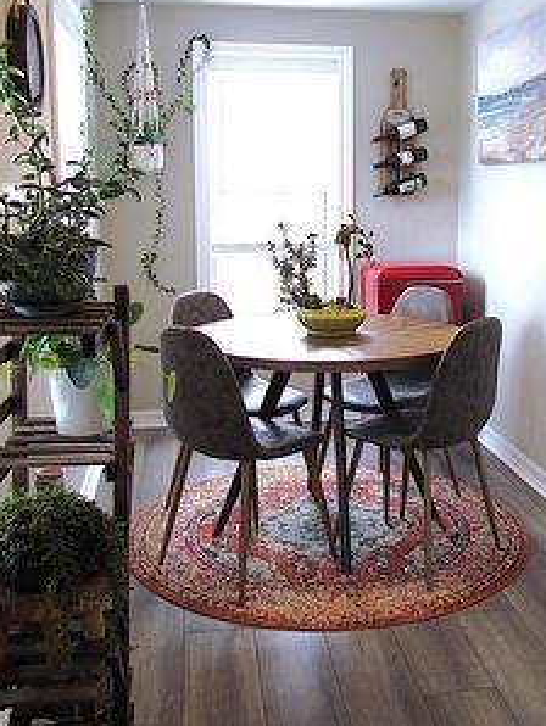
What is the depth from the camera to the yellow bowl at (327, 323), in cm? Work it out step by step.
Edge pixels: (297, 317), (365, 317)
Real span across the view ~ 25.6 cm
Span in pixels = 365 - 297 = 68 px
Focal length ~ 880 px
Depth = focal length * real span / span in pixels = 880 * 25.6 / 68 = 331.3 cm
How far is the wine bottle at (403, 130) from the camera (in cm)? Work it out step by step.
Edge pixels: (372, 139), (427, 124)
Real span across the view ~ 32.2 cm
Span in pixels = sqrt((427 - 372)**2 + (139 - 124)**2) = 57 px
Depth = focal length * real span / span in pixels = 880 * 32.2 / 57 = 497.1 cm
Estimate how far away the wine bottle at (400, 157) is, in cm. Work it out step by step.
Edge pixels: (374, 163), (428, 156)
Real span across the view ~ 31.0 cm
Span in pixels = sqrt((428 - 374)**2 + (163 - 156)**2) = 54 px
Depth = focal length * real span / span in pixels = 880 * 31.0 / 54 = 505.2 cm
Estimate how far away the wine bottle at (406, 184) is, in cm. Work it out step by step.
Edge pixels: (379, 193), (427, 181)
Real span across the view ~ 28.6 cm
Span in pixels = sqrt((427 - 379)**2 + (193 - 181)**2) = 49 px
Depth = focal length * real span / span in pixels = 880 * 28.6 / 49 = 513.6 cm
